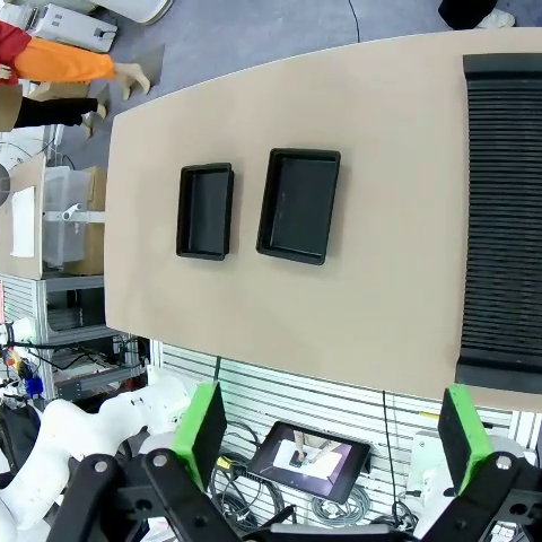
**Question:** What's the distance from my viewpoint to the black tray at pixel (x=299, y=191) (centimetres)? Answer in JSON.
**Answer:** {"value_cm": 70.3}

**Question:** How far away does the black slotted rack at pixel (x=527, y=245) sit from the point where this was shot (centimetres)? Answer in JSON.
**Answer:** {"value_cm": 51.6}

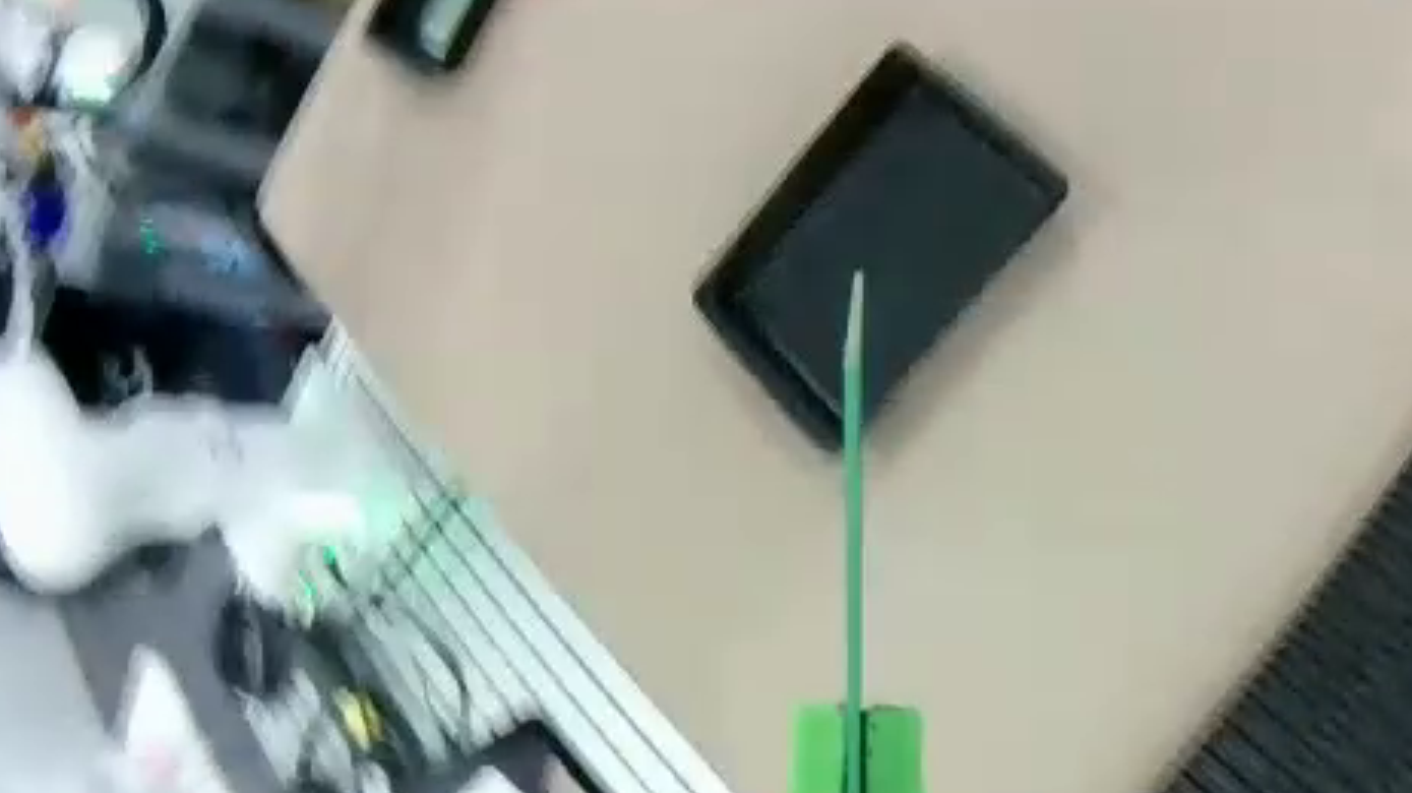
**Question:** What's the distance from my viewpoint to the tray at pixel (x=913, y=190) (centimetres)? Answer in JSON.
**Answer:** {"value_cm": 59.0}

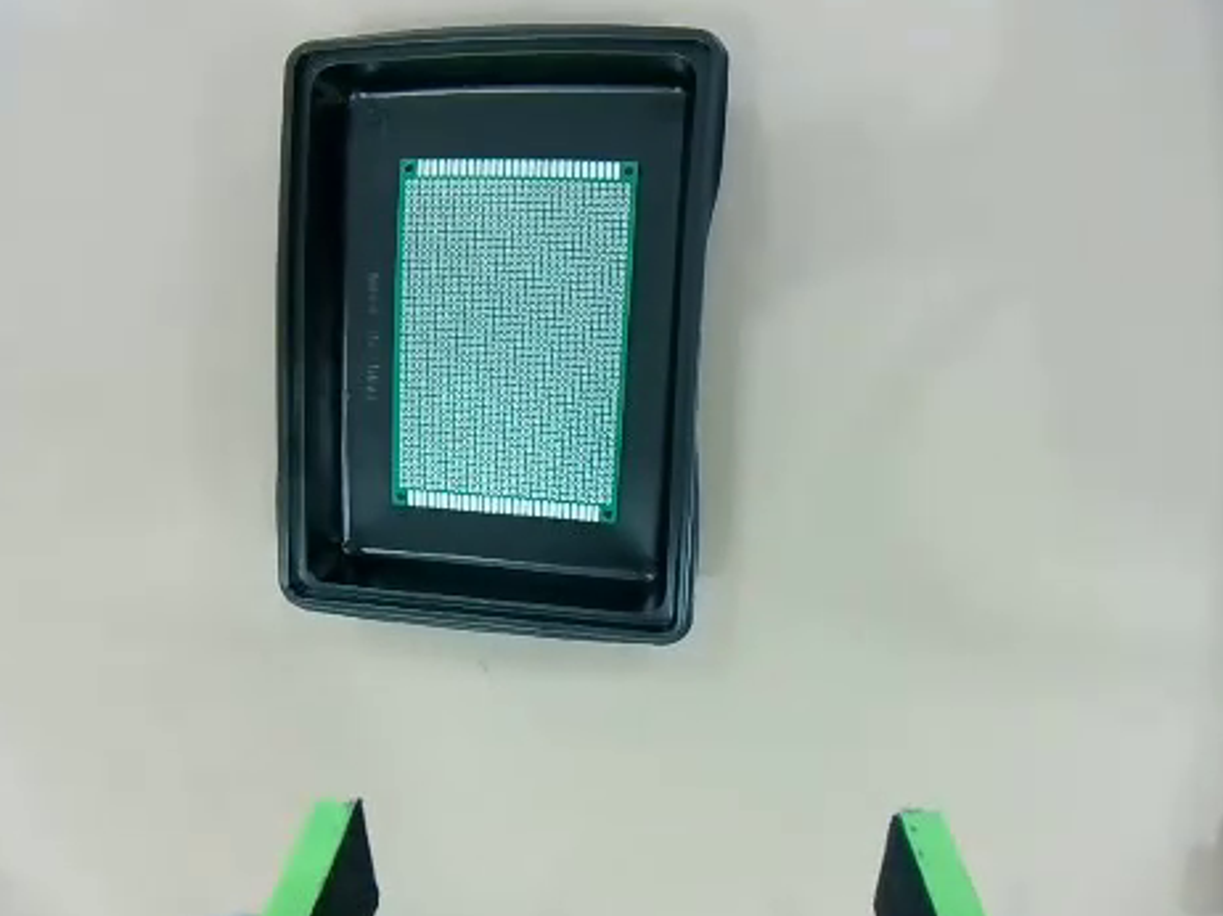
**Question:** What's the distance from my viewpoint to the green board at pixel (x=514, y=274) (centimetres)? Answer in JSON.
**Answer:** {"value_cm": 30.3}

